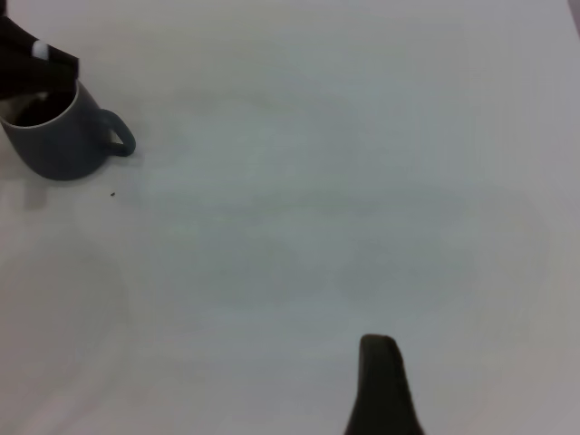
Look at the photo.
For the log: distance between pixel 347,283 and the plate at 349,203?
This photo doesn't show any plate.

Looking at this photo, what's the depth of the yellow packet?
I'd need a view that shows the yellow packet, and this one doesn't.

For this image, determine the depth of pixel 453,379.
18.7 inches

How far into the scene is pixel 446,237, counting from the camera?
21.3 inches

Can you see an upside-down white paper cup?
No

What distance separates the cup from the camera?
21.5 inches

